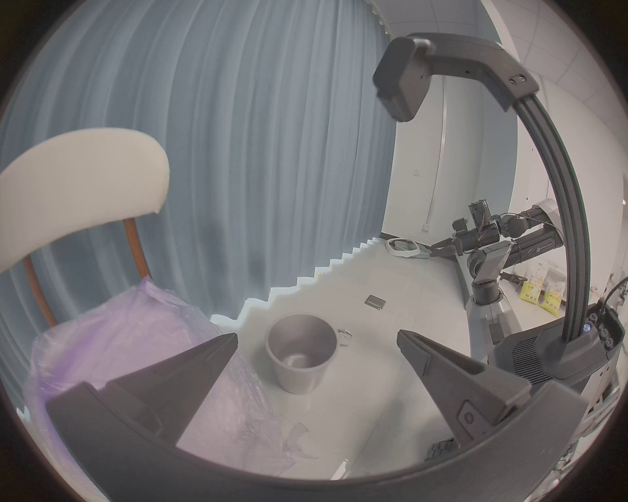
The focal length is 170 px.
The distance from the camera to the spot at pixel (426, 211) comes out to one hundred eighty-four centimetres.
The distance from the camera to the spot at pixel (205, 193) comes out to fifty-three centimetres.
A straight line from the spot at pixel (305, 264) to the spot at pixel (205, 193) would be seventy-seven centimetres long.
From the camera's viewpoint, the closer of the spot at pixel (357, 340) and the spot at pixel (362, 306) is the spot at pixel (357, 340).
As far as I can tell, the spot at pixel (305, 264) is one hundred fifteen centimetres from the camera.
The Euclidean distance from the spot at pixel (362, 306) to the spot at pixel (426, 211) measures one hundred sixty-two centimetres.
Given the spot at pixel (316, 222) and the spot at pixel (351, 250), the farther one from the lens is the spot at pixel (351, 250).
